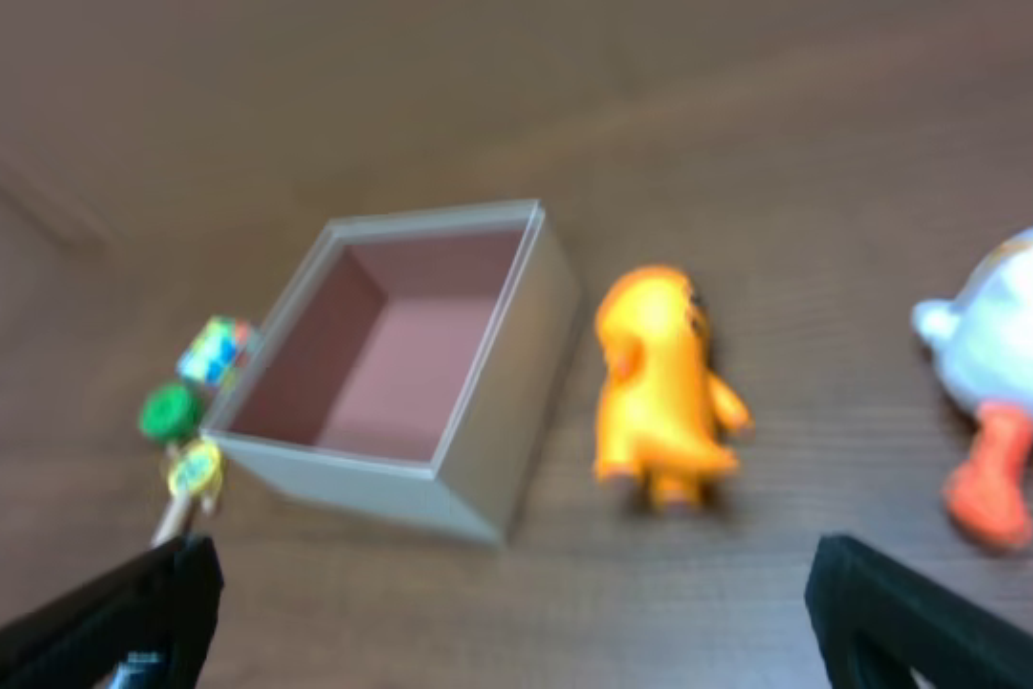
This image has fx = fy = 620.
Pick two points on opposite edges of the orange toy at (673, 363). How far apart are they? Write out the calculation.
Actual size ≈ 13.5 cm
Opposite edges: (673, 268), (673, 506)
Size in pixels = 506 - 268 = 238 px
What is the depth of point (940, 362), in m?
0.304
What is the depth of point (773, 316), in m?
0.387
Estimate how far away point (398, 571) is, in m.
0.385
